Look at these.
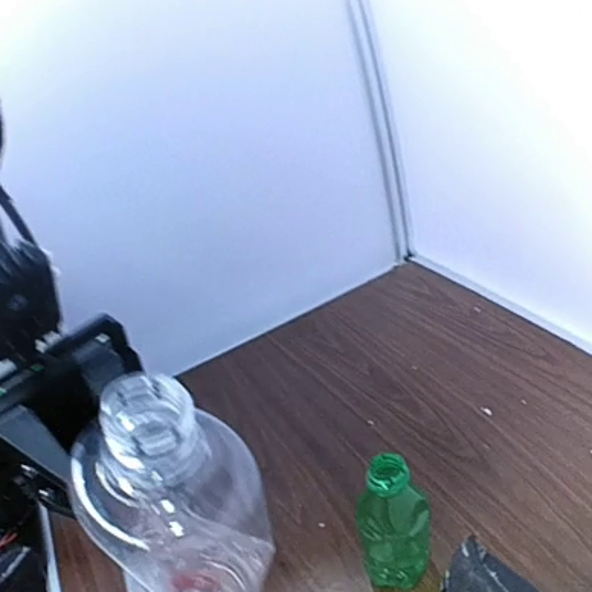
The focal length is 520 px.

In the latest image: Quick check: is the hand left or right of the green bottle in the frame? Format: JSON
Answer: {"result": "left"}
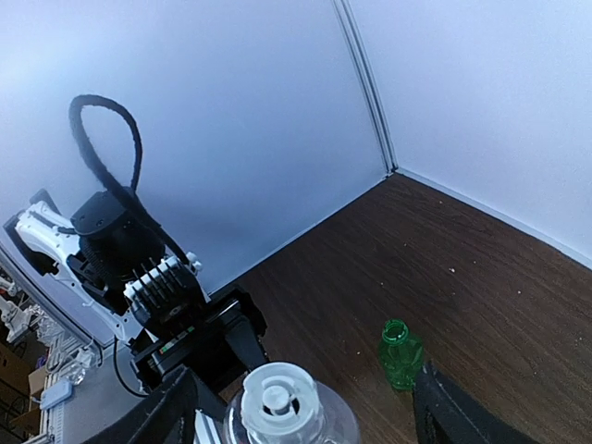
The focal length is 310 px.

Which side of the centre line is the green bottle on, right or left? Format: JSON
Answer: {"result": "right"}
